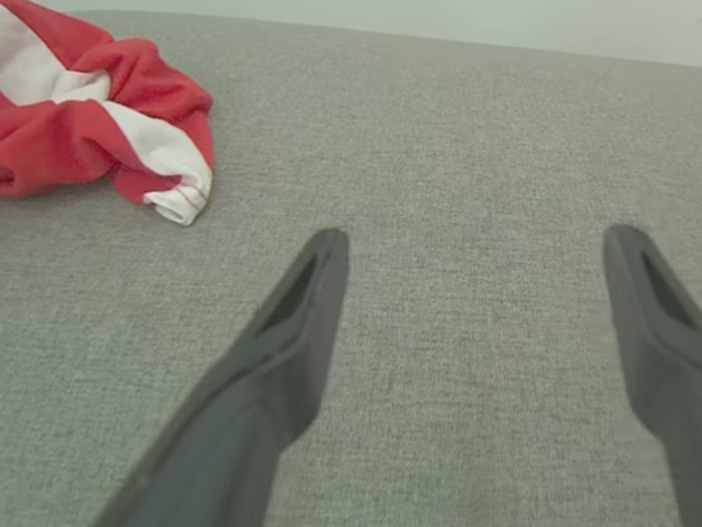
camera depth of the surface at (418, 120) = 331 millimetres
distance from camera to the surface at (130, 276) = 251 millimetres
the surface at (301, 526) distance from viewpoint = 186 millimetres
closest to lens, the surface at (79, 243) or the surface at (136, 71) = the surface at (79, 243)
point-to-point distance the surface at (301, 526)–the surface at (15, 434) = 92 millimetres
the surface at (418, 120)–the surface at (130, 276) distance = 161 millimetres
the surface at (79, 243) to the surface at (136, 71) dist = 95 millimetres
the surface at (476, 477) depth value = 191 millimetres
